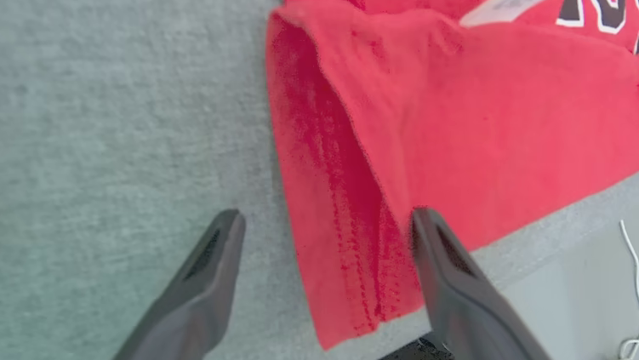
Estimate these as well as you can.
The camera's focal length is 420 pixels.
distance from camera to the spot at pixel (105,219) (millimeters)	84
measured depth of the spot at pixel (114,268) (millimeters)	86
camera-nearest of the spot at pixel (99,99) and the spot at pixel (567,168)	spot at pixel (99,99)
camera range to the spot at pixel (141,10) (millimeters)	85
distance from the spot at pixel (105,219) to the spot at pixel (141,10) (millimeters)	43
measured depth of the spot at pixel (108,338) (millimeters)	87
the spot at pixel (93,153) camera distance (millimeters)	82
